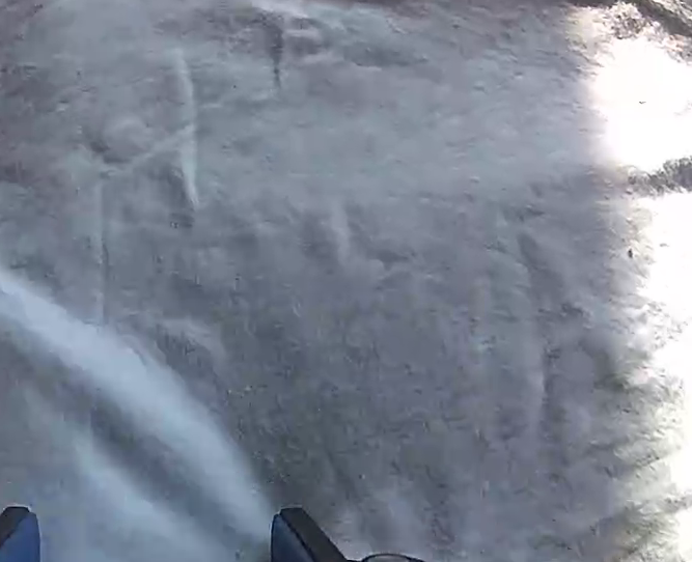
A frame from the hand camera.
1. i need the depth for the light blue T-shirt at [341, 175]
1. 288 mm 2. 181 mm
2
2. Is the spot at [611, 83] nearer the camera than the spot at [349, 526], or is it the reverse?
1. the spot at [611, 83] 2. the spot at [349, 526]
2
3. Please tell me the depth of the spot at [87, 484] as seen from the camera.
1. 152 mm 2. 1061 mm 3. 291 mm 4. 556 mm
1
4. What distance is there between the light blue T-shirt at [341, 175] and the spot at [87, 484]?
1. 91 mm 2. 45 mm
1
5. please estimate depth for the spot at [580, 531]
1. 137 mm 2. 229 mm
1
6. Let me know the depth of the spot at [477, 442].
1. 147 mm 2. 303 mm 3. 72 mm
1
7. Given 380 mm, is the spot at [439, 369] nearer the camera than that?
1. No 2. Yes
2
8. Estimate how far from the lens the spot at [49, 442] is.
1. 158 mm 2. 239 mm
1
